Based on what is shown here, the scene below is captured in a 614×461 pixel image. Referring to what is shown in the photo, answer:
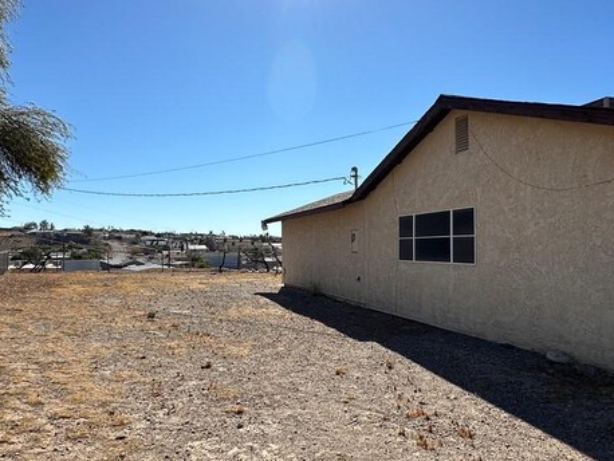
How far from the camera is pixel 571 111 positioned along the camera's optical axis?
727cm

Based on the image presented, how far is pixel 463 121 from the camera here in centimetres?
1008

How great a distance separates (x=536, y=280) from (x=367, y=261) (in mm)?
5970

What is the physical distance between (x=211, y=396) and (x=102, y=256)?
34179 mm

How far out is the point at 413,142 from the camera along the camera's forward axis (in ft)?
38.0

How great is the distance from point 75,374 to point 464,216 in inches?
275

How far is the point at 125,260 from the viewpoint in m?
36.5

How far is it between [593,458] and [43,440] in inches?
172

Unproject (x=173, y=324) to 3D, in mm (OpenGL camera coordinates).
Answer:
(-2602, -1845, -10348)

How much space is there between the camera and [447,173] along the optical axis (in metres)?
10.5

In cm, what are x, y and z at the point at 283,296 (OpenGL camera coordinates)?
(-74, -207, -1665)

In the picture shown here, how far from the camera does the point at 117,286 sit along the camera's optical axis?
63.1ft

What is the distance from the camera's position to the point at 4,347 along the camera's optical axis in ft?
25.6

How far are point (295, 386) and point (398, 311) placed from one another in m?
6.40

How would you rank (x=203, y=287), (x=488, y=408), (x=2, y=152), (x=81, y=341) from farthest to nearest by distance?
1. (x=203, y=287)
2. (x=2, y=152)
3. (x=81, y=341)
4. (x=488, y=408)

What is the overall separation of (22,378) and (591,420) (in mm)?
6100

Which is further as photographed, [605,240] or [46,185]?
[46,185]

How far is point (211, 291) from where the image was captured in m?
17.6

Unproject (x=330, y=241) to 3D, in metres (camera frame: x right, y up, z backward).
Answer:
(0.71, -0.36, -16.66)

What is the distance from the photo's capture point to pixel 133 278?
23.5 m

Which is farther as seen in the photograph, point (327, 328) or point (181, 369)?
point (327, 328)

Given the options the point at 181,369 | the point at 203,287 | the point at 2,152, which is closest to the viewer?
the point at 181,369

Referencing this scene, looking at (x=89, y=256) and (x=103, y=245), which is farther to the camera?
(x=103, y=245)
